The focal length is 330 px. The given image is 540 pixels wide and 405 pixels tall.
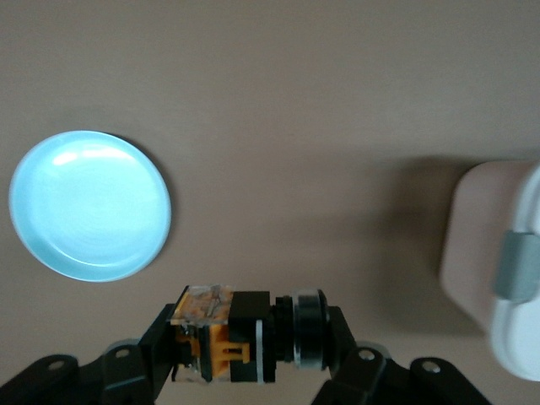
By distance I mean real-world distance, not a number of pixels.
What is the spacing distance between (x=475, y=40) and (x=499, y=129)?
0.117 m

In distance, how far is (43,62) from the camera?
376 millimetres

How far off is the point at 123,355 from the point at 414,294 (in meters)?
0.441

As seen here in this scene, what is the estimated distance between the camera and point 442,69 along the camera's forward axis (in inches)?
16.14

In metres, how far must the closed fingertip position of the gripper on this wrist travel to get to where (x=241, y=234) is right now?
0.268

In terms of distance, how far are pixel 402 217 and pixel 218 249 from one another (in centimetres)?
25.1

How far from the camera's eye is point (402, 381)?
0.105 meters

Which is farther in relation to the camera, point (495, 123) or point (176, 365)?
point (495, 123)

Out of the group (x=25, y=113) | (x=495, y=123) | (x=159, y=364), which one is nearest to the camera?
(x=159, y=364)

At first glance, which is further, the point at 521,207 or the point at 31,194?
the point at 31,194

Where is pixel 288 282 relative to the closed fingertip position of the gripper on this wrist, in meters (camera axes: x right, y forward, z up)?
(0.031, 0.281, -0.041)

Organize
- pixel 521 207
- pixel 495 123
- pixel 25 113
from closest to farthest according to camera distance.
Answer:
pixel 521 207 → pixel 25 113 → pixel 495 123

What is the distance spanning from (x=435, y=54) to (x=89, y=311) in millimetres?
558

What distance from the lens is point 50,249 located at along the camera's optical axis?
40.7cm

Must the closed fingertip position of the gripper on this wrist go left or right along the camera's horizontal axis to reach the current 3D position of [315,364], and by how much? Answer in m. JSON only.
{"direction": "right", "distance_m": 0.028}

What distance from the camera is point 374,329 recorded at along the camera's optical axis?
46.8 cm

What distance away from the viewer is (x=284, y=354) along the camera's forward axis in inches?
5.33

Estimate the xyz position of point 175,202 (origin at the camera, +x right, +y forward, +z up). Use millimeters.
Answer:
(-123, 415, 5)

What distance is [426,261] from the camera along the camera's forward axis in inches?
17.91

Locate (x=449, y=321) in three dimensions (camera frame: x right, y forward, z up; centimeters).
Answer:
(25.8, 47.5, -16.9)

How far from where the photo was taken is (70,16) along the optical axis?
1.213 feet

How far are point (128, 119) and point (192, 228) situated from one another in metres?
0.154

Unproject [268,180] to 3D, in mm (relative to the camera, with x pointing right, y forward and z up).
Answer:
(-5, 419, 33)

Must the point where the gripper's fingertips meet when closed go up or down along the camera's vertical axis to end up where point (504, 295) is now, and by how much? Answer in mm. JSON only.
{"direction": "down", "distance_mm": 21}

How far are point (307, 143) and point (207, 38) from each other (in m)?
0.172

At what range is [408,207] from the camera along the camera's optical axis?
0.439 meters
